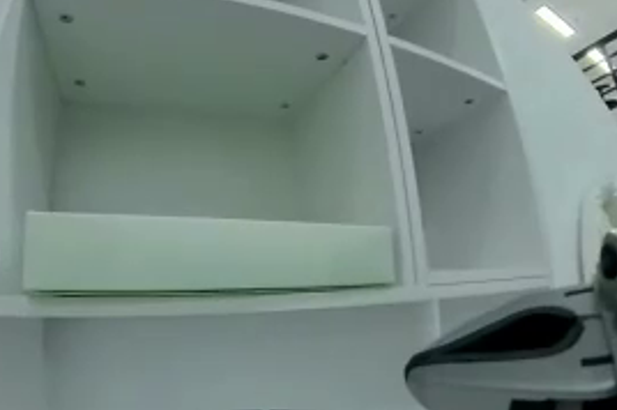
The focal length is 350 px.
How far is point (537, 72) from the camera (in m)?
1.069
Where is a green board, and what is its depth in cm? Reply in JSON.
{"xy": [210, 252], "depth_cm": 26.2}
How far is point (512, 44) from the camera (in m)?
1.031
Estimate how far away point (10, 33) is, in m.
0.253
